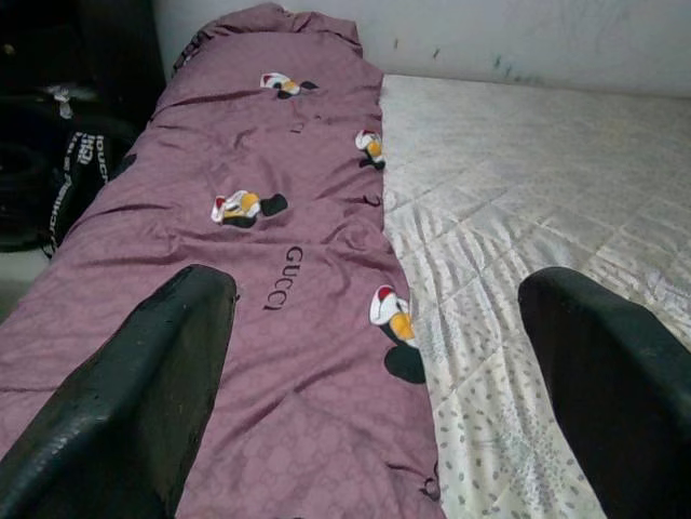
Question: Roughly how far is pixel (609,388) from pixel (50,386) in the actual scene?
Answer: 50.7cm

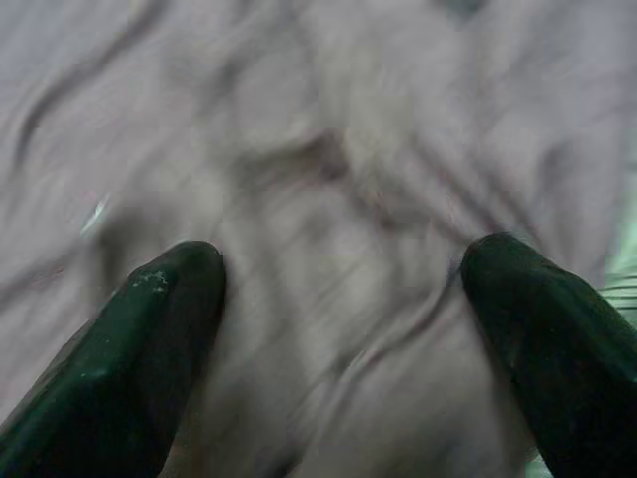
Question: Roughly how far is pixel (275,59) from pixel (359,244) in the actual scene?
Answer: 6.0cm

